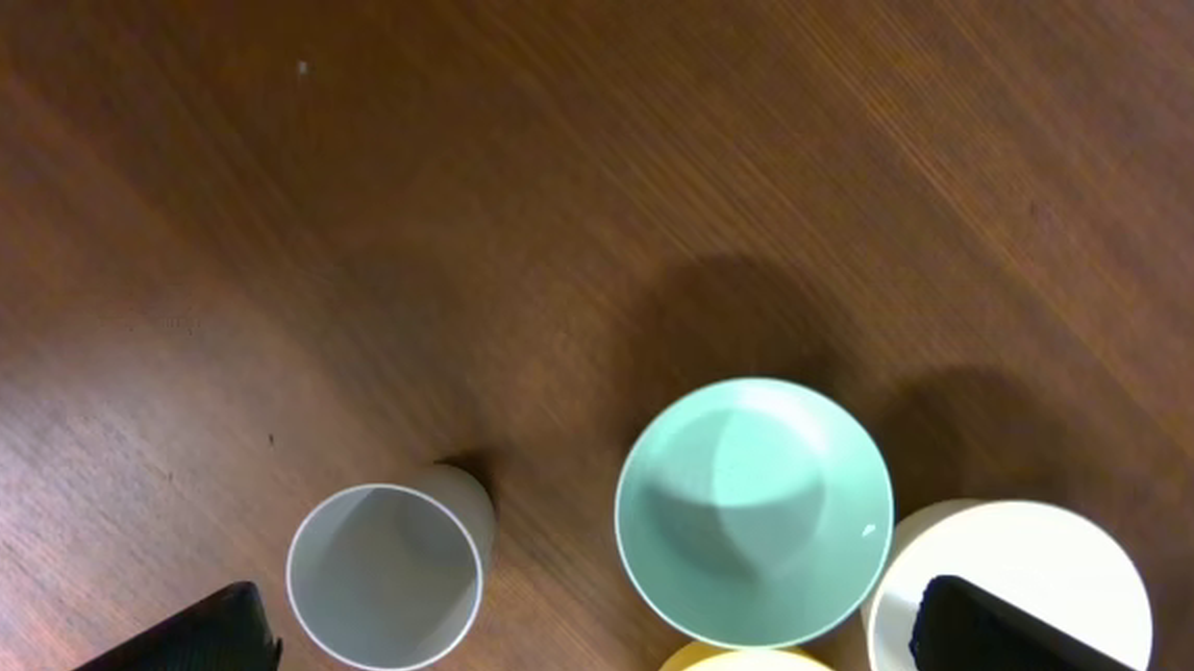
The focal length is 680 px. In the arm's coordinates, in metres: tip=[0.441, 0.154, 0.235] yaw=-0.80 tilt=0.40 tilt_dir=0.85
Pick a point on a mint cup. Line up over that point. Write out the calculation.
Mint cup: at (755, 486)
Going straight down, the gripper lands at: (617, 414)
Error right in the picture: about 0.070 m
Error up in the picture: about -0.034 m
Picture right, in the arm's axes = (cos(yaw), sin(yaw)) = (cos(-0.80), sin(-0.80)) = (0.697, -0.717)
Picture up, in the arm's axes = (-sin(yaw), cos(yaw)) = (0.717, 0.697)
Move = error right * picture right + error up * picture up = 0.070 * (0.697, -0.717) + (-0.034) * (0.717, 0.697) = (0.024, -0.074) m
New position = tip + move = (0.441, 0.154) + (0.024, -0.074) = (0.465, 0.080) m
Length of the move = sqrt(0.024^2 + (-0.074)^2) = 0.078 m
Lined up already (within 0.02 m)? 0.078 >= 0.02, so no
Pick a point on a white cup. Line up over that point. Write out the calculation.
White cup: at (394, 542)
Going straight down, the gripper lands at: (617, 414)
Error right in the picture: about -0.113 m
Error up in the picture: about -0.067 m
Picture right, in the arm's axes = (cos(yaw), sin(yaw)) = (cos(-0.80), sin(-0.80)) = (0.697, -0.717)
Picture up, in the arm's axes = (-sin(yaw), cos(yaw)) = (0.717, 0.697)
Move = error right * picture right + error up * picture up = -0.113 * (0.697, -0.717) + (-0.067) * (0.717, 0.697) = (-0.127, 0.034) m
New position = tip + move = (0.441, 0.154) + (-0.127, 0.034) = (0.314, 0.188) m
Length of the move = sqrt((-0.127)^2 + 0.034^2) = 0.131 m
Lined up already (within 0.02 m)? 0.131 >= 0.02, so no
